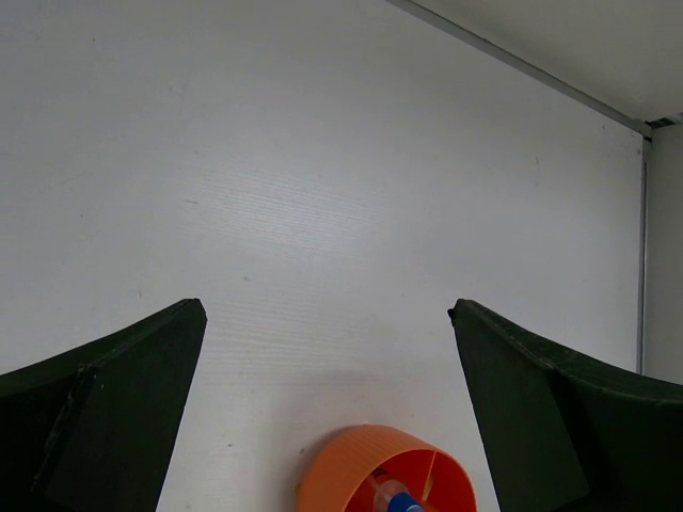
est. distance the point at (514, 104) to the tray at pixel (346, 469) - 0.50 meters
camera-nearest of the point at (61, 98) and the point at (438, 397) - The point at (61, 98)
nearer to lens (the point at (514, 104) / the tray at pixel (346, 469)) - The tray at pixel (346, 469)
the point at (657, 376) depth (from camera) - 0.69 meters
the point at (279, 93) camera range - 0.40 meters
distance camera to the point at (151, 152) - 0.35 meters
